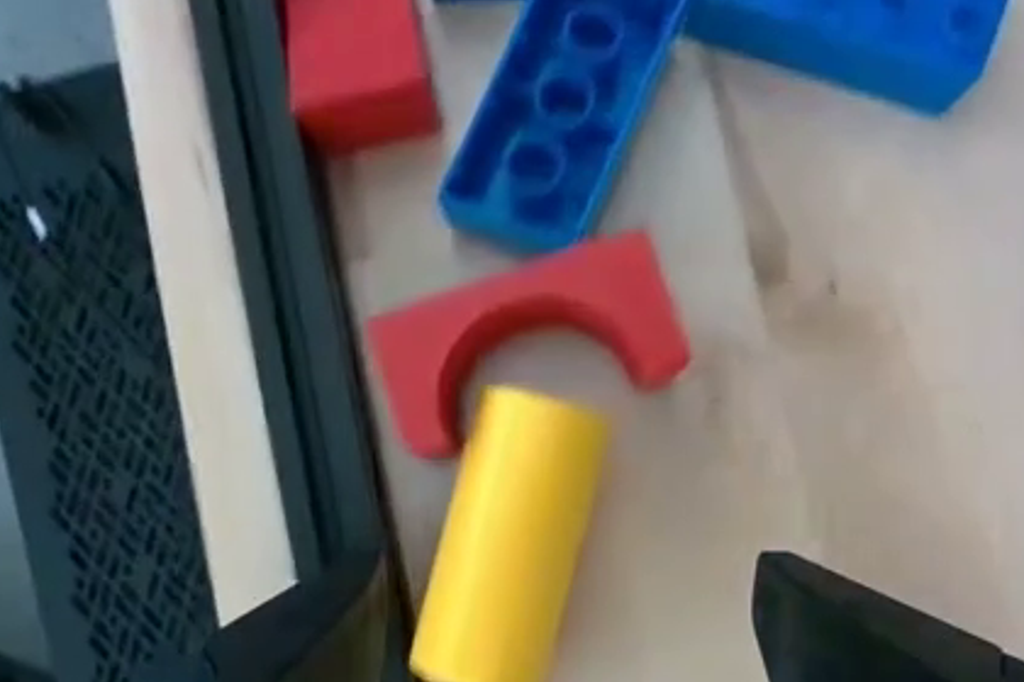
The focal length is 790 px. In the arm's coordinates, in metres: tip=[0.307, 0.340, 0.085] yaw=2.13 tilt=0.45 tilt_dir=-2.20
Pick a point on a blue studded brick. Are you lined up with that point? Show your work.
Blue studded brick: at (564, 118)
Spot straight below the gripper: (600, 543)
Offset right in the image ≈ -0.005 m
Offset up in the image ≈ 0.093 m
Image right, in the arm's axes = (cos(yaw), sin(yaw)) = (cos(2.13), sin(2.13)) = (-0.531, 0.848)
Image up, in the arm's axes = (-sin(yaw), cos(yaw)) = (-0.848, -0.531)
Move = offset right * image right + offset up * image up = -0.005 * (-0.531, 0.848) + 0.093 * (-0.848, -0.531) = (-0.076, -0.054) m
Goal = tip + move = (0.307, 0.340) + (-0.076, -0.054) = (0.231, 0.286) m
Distance to move = sqrt((-0.076)^2 + (-0.054)^2) = 0.093 m
Lined up (within 0.02 m)? 0.093 >= 0.02, so no
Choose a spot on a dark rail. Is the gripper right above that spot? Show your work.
Dark rail: at (296, 361)
Spot straight below the gripper: (600, 543)
Offset right in the image ≈ -0.065 m
Offset up in the image ≈ 0.041 m
Image right, in the arm's axes = (cos(yaw), sin(yaw)) = (cos(2.13), sin(2.13)) = (-0.531, 0.848)
Image up, in the arm's axes = (-sin(yaw), cos(yaw)) = (-0.848, -0.531)
Move = offset right * image right + offset up * image up = -0.065 * (-0.531, 0.848) + 0.041 * (-0.848, -0.531) = (0.000, -0.077) m
Goal = tip + move = (0.307, 0.340) + (0.000, -0.077) = (0.307, 0.263) m
Distance to move = sqrt(0.000^2 + (-0.077)^2) = 0.077 m
Lined up (within 0.02 m)? 0.077 >= 0.02, so no
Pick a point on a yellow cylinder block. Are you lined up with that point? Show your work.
Yellow cylinder block: at (508, 541)
Spot straight below the gripper: (600, 543)
Offset right in the image ≈ -0.017 m
Offset up in the image ≈ 0.003 m
Image right, in the arm's axes = (cos(yaw), sin(yaw)) = (cos(2.13), sin(2.13)) = (-0.531, 0.848)
Image up, in the arm's axes = (-sin(yaw), cos(yaw)) = (-0.848, -0.531)
Move = offset right * image right + offset up * image up = -0.017 * (-0.531, 0.848) + 0.003 * (-0.848, -0.531) = (0.006, -0.016) m
Goal = tip + move = (0.307, 0.340) + (0.006, -0.016) = (0.313, 0.324) m
Distance to move = sqrt(0.006^2 + (-0.016)^2) = 0.017 m
Lined up (within 0.02 m)? 0.017 < 0.02, so yes
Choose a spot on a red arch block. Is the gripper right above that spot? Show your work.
Red arch block: at (522, 317)
Spot straight below the gripper: (600, 543)
Offset right in the image ≈ -0.014 m
Offset up in the image ≈ 0.049 m
Image right, in the arm's axes = (cos(yaw), sin(yaw)) = (cos(2.13), sin(2.13)) = (-0.531, 0.848)
Image up, in the arm's axes = (-sin(yaw), cos(yaw)) = (-0.848, -0.531)
Move = offset right * image right + offset up * image up = -0.014 * (-0.531, 0.848) + 0.049 * (-0.848, -0.531) = (-0.034, -0.038) m
Goal = tip + move = (0.307, 0.340) + (-0.034, -0.038) = (0.273, 0.302) m
Distance to move = sqrt((-0.034)^2 + (-0.038)^2) = 0.051 m
Lined up (within 0.02 m)? 0.051 >= 0.02, so no
